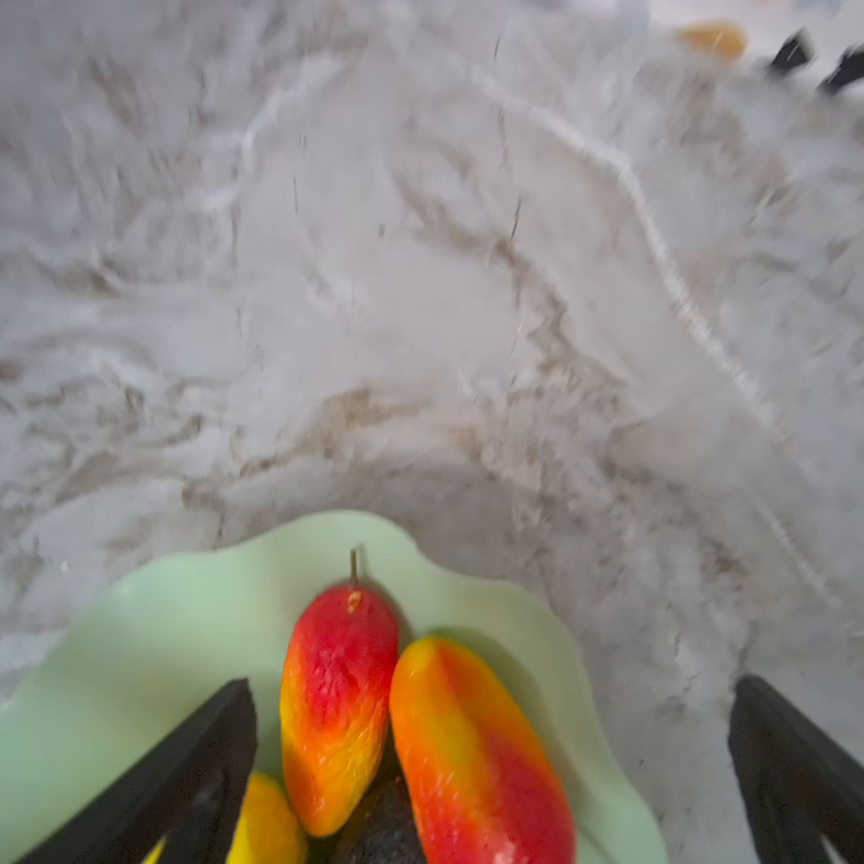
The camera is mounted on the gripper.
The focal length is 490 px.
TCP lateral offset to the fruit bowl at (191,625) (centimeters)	left by 11.0
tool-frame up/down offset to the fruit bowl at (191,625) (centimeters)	down by 5.4
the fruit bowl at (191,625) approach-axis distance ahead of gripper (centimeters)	6.7
